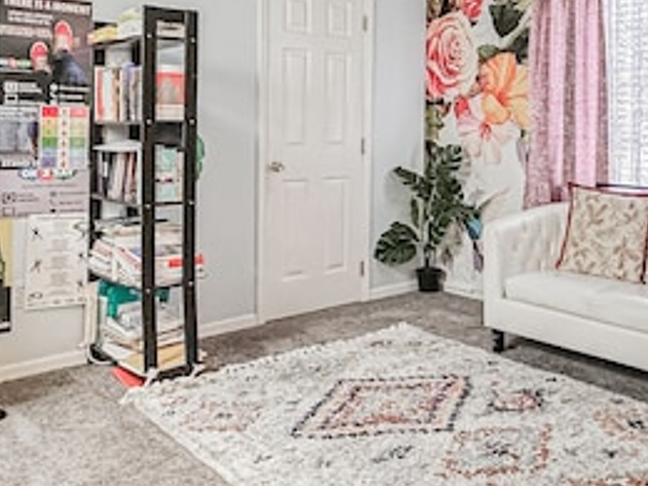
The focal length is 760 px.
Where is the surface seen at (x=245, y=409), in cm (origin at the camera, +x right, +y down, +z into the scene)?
(-32, 71, 322)

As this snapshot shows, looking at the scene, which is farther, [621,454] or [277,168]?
[277,168]

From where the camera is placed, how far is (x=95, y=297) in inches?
156

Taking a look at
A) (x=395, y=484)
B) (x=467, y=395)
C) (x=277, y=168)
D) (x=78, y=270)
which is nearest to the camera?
(x=395, y=484)

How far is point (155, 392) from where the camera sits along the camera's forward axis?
346 centimetres

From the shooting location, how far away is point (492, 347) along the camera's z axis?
401cm

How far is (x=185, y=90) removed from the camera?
354 cm

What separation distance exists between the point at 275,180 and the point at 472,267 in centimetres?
157

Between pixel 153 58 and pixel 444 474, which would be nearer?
pixel 444 474

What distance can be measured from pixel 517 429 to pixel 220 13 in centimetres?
281

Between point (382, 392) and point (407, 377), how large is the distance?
233 mm

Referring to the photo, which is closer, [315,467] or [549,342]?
[315,467]

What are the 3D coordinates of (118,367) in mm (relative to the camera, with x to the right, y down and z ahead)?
(-990, 621, 3818)

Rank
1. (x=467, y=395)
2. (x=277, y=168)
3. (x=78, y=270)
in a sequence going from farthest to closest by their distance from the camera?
1. (x=277, y=168)
2. (x=78, y=270)
3. (x=467, y=395)

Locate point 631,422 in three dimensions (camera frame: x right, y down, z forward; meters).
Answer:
(1.25, 0.73, 2.92)

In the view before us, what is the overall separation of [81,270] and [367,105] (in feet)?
7.10

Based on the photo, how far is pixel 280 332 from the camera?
4446mm

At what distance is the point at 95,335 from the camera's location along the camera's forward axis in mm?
3979

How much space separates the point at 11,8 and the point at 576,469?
10.3 feet

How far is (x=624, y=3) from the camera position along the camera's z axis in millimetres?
4153

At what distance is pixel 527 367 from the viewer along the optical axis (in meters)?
3.68

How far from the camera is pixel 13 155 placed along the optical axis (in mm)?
3725

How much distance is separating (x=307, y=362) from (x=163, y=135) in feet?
4.25
